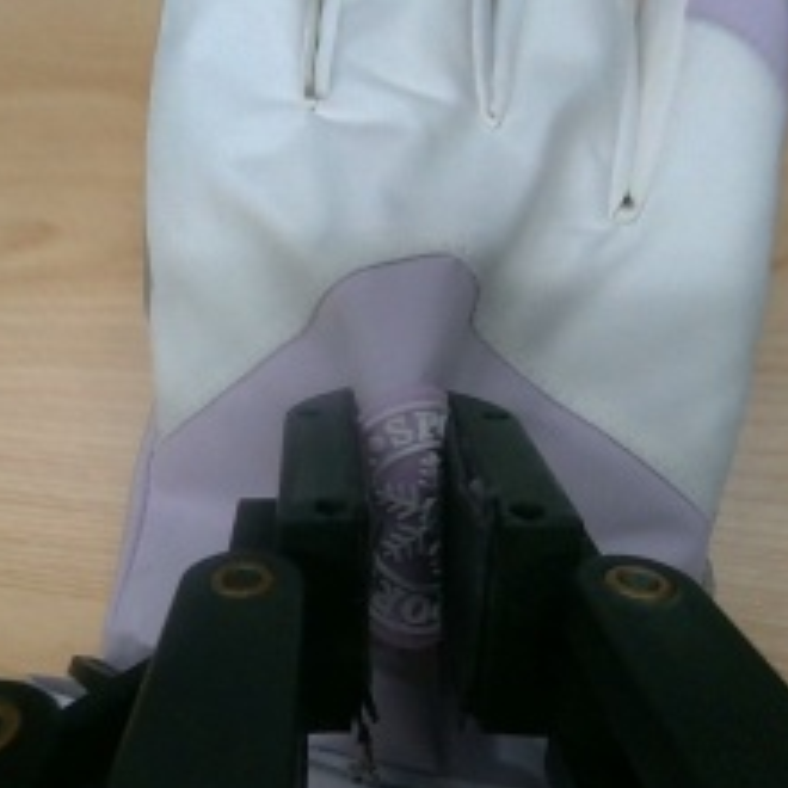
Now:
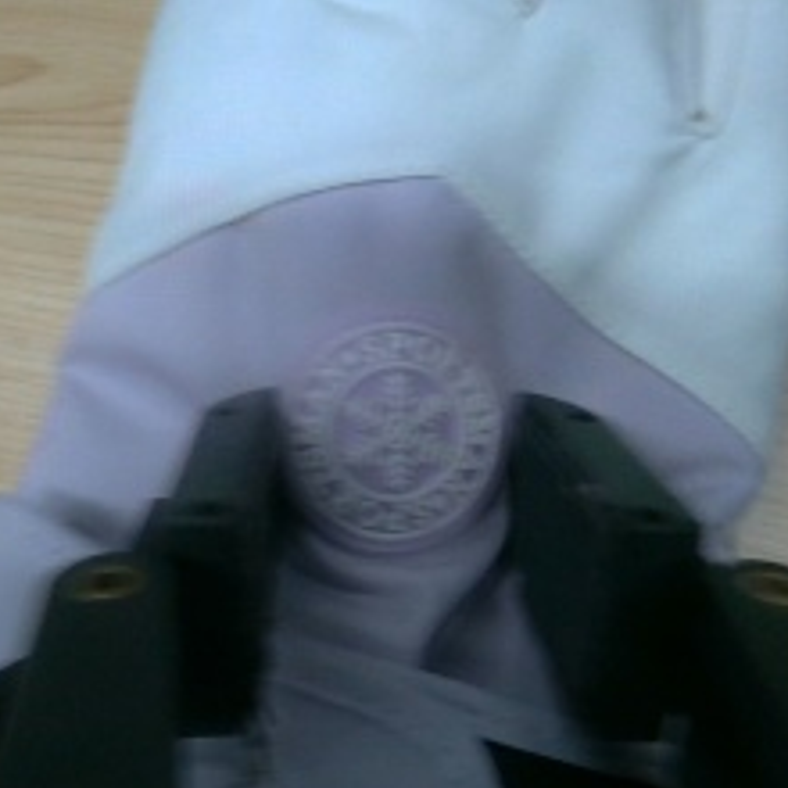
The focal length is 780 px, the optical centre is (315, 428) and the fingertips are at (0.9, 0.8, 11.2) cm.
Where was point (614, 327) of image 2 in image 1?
[564, 393]
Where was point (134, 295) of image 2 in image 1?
[219, 417]
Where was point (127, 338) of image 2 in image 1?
[210, 460]
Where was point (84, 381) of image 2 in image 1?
[169, 504]
